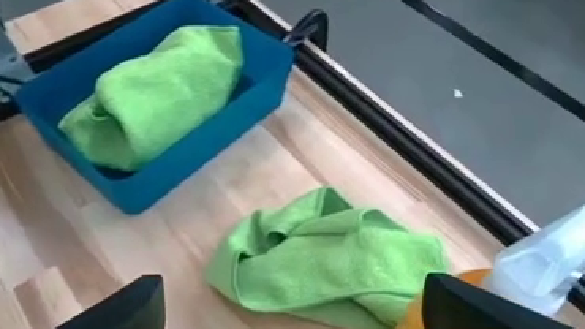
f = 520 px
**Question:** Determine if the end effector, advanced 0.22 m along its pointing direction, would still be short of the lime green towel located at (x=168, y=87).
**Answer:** yes

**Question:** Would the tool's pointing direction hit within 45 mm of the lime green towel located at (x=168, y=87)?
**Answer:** no

